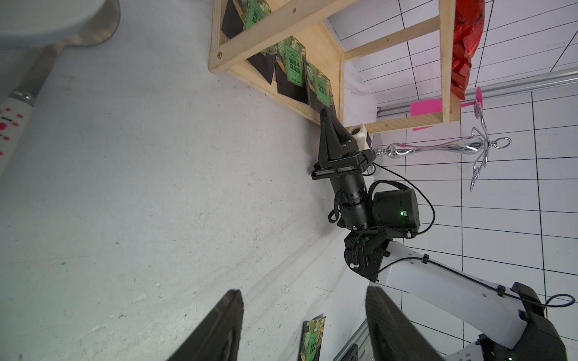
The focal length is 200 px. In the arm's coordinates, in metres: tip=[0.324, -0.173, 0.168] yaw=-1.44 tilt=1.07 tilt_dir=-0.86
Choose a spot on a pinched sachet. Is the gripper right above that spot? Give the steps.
Pinched sachet: at (321, 87)
Going straight down, the gripper lands at: (155, 247)
Gap right in the picture ≈ 0.254 m
Gap up in the picture ≈ 0.223 m
Picture right, in the arm's axes = (cos(yaw), sin(yaw)) = (cos(-1.44), sin(-1.44)) = (0.130, -0.991)
Picture up, in the arm's axes = (-sin(yaw), cos(yaw)) = (0.991, 0.130)
Move = gap right × picture right + gap up × picture up = 0.254 × (0.130, -0.991) + 0.223 × (0.991, 0.130) = (0.254, -0.223) m
Target = tip + move = (0.324, -0.173) + (0.254, -0.223) = (0.578, -0.396) m
Distance to move = √(0.254² + (-0.223)²) = 0.338 m
Lined up (within 0.02 m)? 0.338 ≥ 0.02, so no
